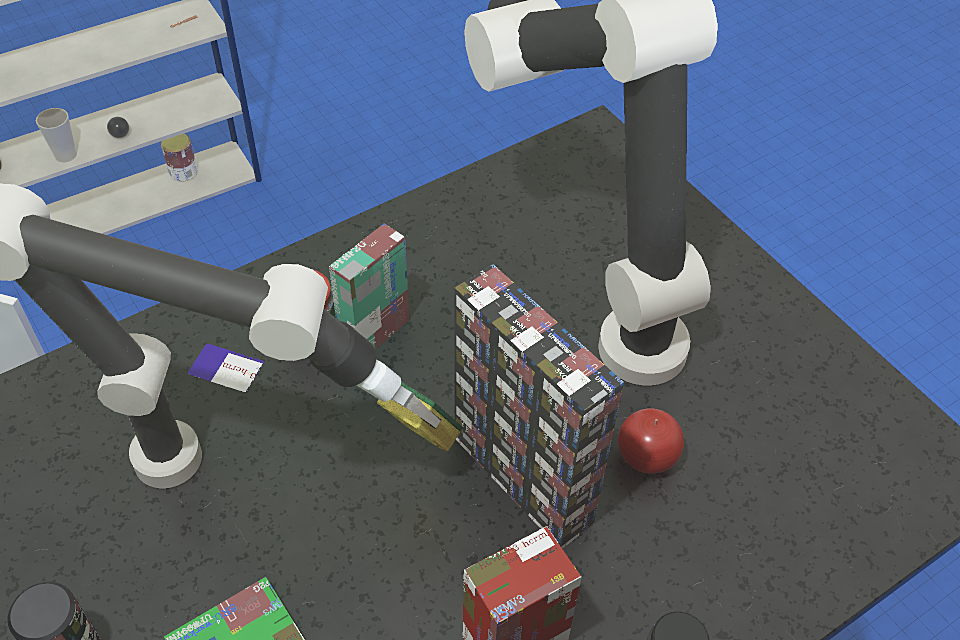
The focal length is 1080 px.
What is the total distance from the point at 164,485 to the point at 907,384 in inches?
38.01

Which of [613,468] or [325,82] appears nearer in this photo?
[613,468]

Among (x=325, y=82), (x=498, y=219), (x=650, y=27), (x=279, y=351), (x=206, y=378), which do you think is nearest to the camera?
(x=279, y=351)

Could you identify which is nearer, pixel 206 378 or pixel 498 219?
pixel 206 378

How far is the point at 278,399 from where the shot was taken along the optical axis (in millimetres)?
1401

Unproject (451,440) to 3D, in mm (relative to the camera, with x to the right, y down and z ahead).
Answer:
(-33, 139, 1242)

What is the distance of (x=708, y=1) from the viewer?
113.1cm

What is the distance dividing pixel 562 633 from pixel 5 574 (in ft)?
2.103

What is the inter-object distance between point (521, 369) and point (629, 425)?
0.256 m

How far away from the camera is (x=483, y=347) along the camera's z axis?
115.7 centimetres

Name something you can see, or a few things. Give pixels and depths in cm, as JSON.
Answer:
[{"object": "box", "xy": [372, 285], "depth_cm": 135.7}, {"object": "card", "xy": [226, 367], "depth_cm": 143.0}]

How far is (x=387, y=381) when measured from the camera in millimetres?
1106

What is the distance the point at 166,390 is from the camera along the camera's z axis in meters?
1.406

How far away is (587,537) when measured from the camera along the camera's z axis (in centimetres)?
128.6

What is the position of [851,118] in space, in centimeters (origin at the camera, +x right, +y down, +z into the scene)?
(104.4, -56.7, 303.5)

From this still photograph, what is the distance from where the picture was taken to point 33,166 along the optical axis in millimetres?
2508

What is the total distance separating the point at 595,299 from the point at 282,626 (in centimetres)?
62.2

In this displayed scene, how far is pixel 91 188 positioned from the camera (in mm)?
2804
